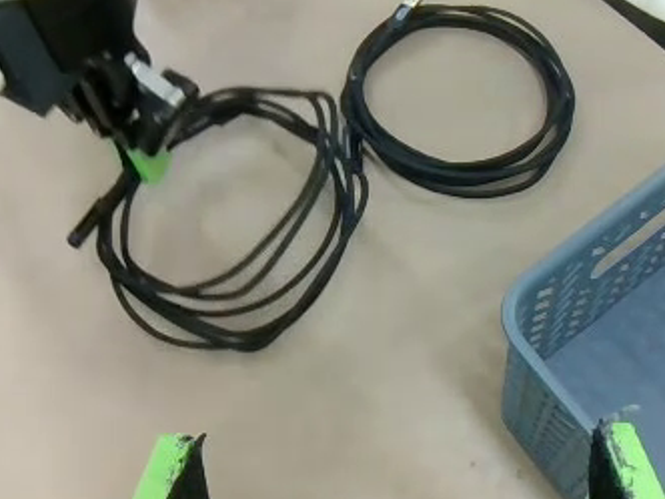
Estimate depth: the point at <389, 239>.
Answer:
17.9 in.
Estimate depth: the point at <183, 199>.
Answer:
19.1 in.
Estimate depth: the point at <455, 315>.
Answer:
16.7 in.
Estimate depth: the point at <131, 415>.
Answer:
16.3 in.
Estimate depth: the point at <203, 269>.
Answer:
18.0 in.
